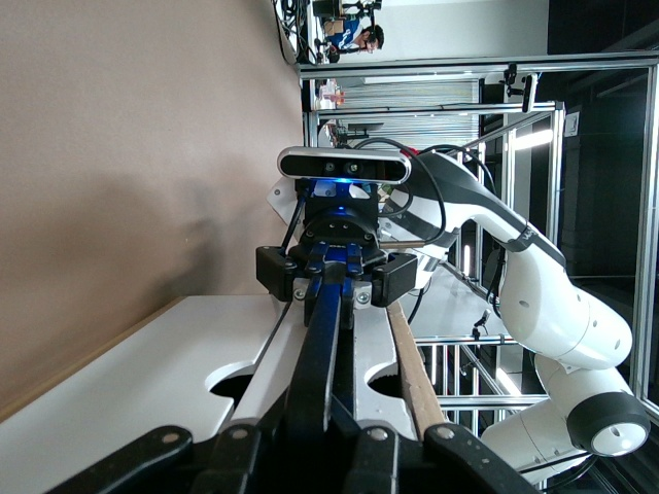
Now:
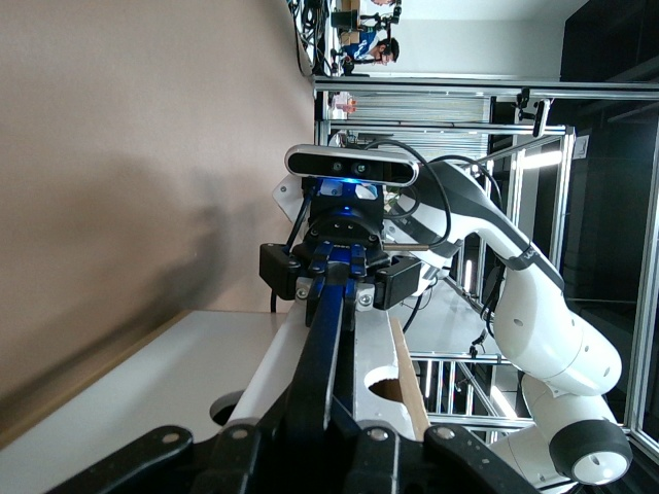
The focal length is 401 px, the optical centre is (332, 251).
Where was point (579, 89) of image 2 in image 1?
[567, 61]
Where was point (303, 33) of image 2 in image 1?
[284, 20]
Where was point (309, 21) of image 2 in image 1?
[290, 8]
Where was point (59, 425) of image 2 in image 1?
[51, 405]
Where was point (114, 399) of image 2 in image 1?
[107, 378]
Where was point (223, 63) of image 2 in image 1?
[203, 46]
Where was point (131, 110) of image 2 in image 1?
[107, 89]
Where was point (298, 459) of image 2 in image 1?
on the gripper
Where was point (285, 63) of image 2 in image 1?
[268, 49]
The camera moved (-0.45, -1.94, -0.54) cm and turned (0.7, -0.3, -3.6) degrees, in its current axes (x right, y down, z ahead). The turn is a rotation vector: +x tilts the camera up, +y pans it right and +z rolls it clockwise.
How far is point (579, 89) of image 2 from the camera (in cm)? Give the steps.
Match in image 1: (567, 61)
Lens distortion: small
Corrected for the turn = (567, 61) rotated by (-0.7, 0.3, 3.6) degrees = (580, 81)
Parallax in y = 81 − 89 = -8 px, too small to triangulate
Estimated depth ≈ 123.7 cm
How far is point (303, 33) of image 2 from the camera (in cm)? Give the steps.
Match in image 1: (284, 20)
Lens distortion: small
Corrected for the turn = (284, 20) rotated by (-0.7, 0.3, 3.6) degrees = (301, 24)
Parallax in y = 24 − 33 = -9 px, too small to triangulate
Estimated depth ≈ 106.1 cm
